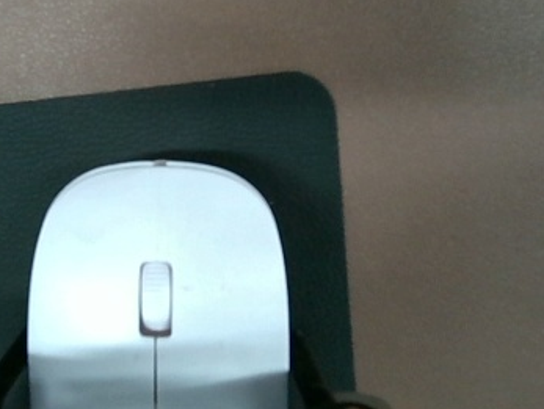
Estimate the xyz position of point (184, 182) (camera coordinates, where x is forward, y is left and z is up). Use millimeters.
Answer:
(134, 20, 5)

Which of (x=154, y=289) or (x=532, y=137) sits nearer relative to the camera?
(x=154, y=289)

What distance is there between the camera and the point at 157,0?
0.471ft

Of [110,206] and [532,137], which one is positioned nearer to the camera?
[110,206]

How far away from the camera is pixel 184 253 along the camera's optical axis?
13.4 centimetres

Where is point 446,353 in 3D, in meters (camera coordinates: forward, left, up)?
(0.172, -0.046, -0.039)

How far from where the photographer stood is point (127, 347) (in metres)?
0.13

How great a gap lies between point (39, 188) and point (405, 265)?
0.319 ft

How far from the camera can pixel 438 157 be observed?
158mm

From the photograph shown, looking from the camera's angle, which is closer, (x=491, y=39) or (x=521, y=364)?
(x=491, y=39)

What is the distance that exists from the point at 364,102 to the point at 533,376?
88 millimetres

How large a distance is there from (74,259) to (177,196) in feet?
0.09

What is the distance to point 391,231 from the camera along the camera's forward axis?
0.16 m

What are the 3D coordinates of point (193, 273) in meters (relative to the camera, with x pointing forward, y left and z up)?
(0.135, 0.018, -0.015)

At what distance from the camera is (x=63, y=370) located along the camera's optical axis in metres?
0.13

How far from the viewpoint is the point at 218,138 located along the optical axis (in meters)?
0.15

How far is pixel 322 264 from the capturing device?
0.16m

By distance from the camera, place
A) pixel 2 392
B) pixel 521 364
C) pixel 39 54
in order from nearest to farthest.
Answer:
pixel 2 392
pixel 39 54
pixel 521 364

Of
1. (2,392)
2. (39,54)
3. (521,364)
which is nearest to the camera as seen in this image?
(2,392)

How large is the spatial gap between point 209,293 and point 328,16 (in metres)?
0.07

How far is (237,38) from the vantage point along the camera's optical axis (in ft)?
0.48

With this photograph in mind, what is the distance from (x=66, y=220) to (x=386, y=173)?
0.262 feet

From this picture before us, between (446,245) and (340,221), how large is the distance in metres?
0.03
